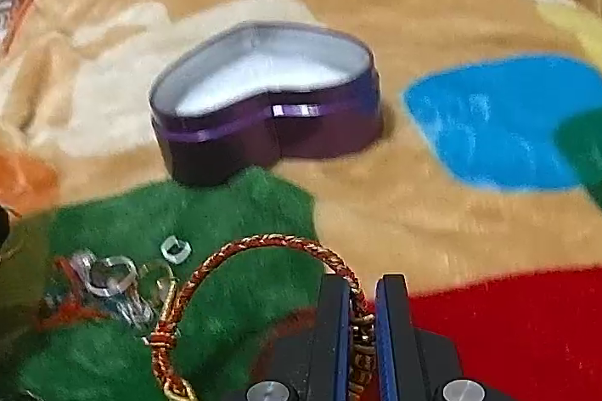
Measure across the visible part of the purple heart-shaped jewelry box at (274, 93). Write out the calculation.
Actual span ≈ 9.6 cm
Edges: (153, 121), (375, 71)
Span in the image = sqrt((375 - 153)^2 + (121 - 71)^2) = 228 px
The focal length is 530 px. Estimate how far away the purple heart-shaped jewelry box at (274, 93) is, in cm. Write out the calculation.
Distance = focal length * actual span / span in the image = 530 * 9.6 / 228 = 22.3 cm
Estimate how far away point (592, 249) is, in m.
0.159
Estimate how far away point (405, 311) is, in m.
0.104
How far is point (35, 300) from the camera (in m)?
0.175
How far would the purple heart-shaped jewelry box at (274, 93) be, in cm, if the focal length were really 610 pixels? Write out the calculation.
Distance = focal length * actual span / span in the image = 610 * 9.6 / 228 = 25.7 cm
